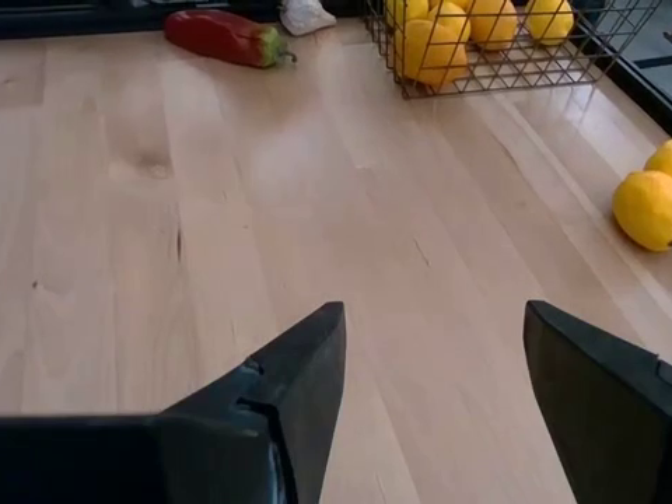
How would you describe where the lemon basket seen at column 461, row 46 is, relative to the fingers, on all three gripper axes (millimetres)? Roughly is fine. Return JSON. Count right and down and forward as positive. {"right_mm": 59, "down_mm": -86, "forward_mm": 367}
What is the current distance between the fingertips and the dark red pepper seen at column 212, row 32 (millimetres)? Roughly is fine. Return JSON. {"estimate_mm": 435}
